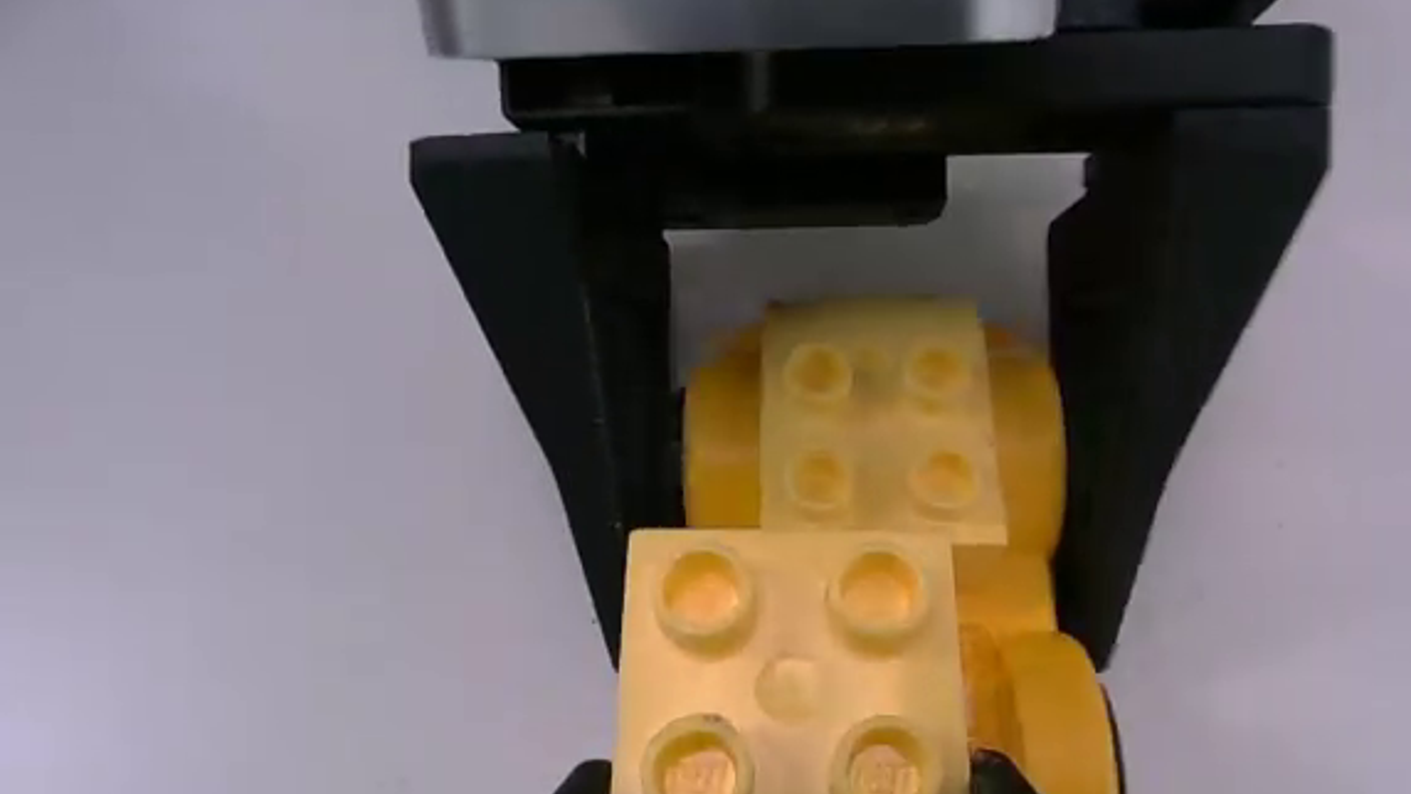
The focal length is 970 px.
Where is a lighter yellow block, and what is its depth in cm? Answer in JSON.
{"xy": [874, 435], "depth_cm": 12.9}
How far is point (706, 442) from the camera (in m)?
0.13
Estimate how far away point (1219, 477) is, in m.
0.17
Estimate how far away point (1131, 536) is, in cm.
13.2
